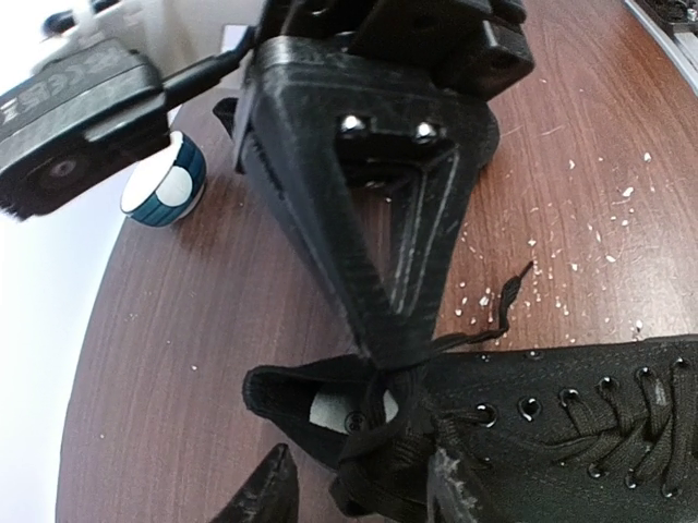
Operator: Give the along-axis distance from the fingertip plane to the black shoe located at [578, 435]. Use a full sentence.
Robot: The fingertips would draw level with the black shoe located at [578, 435] after a forward move of 0.9 cm.
Operator: My fingers vs the black shoe located at [578, 435]: how far apart, left to right? Use a full sentence.
Robot: Measured sideways from the fingers, the position of the black shoe located at [578, 435] is 7.5 cm right.
